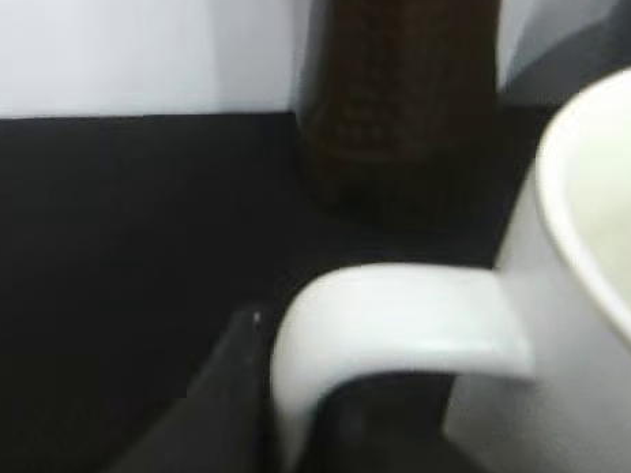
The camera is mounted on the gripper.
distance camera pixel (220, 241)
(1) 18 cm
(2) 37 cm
(1)
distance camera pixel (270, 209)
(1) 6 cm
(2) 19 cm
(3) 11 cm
(2)
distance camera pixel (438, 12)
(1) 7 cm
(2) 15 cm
(2)
